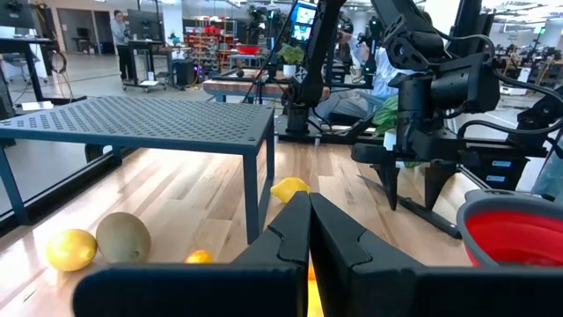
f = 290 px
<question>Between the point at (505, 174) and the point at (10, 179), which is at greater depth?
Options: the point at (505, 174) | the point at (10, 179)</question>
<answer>the point at (505, 174)</answer>
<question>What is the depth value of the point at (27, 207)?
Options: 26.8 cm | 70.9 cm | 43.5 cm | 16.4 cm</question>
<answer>43.5 cm</answer>
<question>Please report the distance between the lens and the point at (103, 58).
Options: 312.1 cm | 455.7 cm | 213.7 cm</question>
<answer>455.7 cm</answer>
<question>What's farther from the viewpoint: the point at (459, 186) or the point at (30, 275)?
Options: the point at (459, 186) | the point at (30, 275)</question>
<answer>the point at (459, 186)</answer>
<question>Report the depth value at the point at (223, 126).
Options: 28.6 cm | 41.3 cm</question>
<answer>41.3 cm</answer>
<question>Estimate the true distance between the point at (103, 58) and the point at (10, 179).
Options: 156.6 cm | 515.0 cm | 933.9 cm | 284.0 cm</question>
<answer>515.0 cm</answer>
